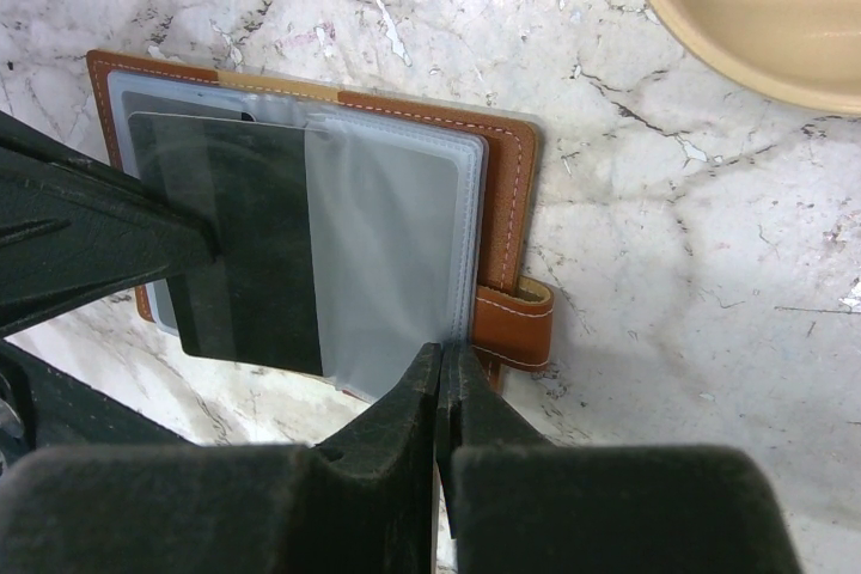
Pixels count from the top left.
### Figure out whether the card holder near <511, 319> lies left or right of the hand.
Right for the card holder near <511, 319>.

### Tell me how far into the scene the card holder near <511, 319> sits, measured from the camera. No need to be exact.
Somewhere near 14 centimetres.

